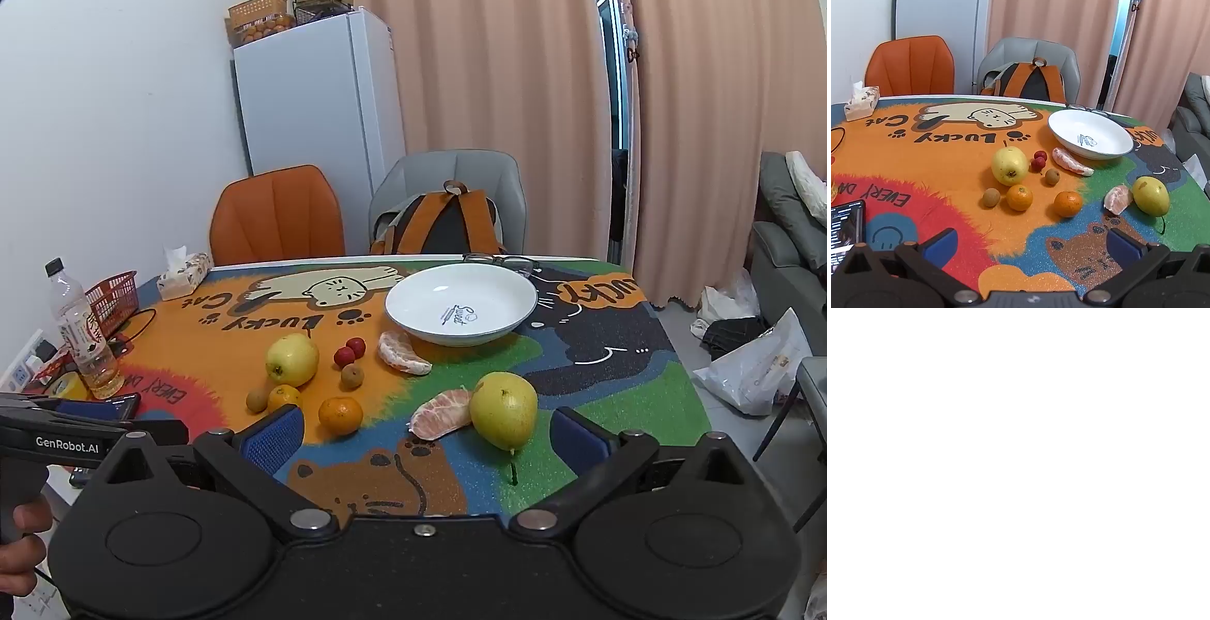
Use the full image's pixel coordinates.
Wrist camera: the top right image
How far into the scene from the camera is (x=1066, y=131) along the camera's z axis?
538 millimetres

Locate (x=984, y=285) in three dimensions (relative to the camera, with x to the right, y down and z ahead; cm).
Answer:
(-4.4, 15.3, 23.2)

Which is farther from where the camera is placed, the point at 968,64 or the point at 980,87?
the point at 968,64

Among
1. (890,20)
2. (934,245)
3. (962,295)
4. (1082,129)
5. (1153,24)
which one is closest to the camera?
(962,295)

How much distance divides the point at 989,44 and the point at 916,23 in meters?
0.658

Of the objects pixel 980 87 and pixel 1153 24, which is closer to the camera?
pixel 980 87

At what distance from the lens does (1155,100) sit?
1.814m

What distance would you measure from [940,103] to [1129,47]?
1584 mm

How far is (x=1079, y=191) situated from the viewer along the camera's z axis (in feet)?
1.265

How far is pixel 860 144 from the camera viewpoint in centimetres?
43.7

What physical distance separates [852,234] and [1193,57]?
2556mm

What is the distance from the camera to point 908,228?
11.12 inches

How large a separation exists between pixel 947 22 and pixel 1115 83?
1371 millimetres

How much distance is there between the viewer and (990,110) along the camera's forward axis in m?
0.618

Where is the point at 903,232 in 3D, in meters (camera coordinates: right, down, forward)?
(-0.167, 0.106, 0.276)

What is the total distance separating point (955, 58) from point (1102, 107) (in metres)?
1.356

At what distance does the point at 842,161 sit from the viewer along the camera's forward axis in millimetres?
382

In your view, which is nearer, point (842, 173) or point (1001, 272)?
point (1001, 272)

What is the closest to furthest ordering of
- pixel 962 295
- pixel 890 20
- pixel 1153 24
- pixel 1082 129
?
pixel 962 295
pixel 1082 129
pixel 890 20
pixel 1153 24

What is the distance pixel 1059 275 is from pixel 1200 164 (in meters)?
1.848

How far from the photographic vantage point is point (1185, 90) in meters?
1.775

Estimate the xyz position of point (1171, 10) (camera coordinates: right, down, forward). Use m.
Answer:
(1.227, -1.259, 1.300)

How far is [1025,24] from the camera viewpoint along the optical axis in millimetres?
1490
